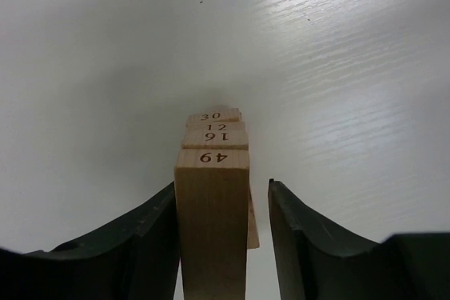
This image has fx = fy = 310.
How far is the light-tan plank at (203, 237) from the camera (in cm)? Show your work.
Real size: about 2.4 cm
Opposite edges: (180, 237), (246, 237)
Size in the image = 246 - 180 = 66 px
Depth = focal length * real size / size in the image = 310 * 2.4 / 66 = 11.3 cm
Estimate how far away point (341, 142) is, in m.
0.17
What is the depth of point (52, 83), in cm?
15.8
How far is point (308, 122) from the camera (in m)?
0.17
